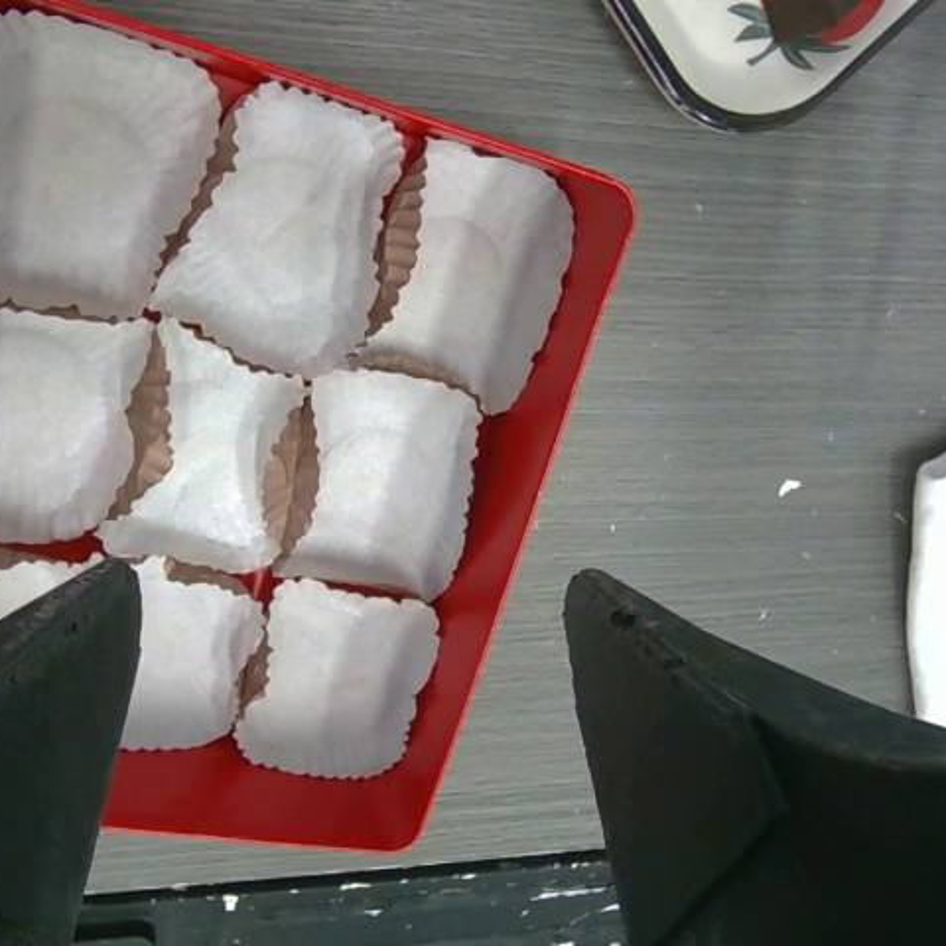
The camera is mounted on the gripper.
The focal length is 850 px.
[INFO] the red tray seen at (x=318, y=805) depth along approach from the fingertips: 3.3 cm
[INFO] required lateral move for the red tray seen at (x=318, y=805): Left
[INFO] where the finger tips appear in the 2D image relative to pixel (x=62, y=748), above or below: Above
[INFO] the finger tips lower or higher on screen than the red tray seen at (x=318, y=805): Higher
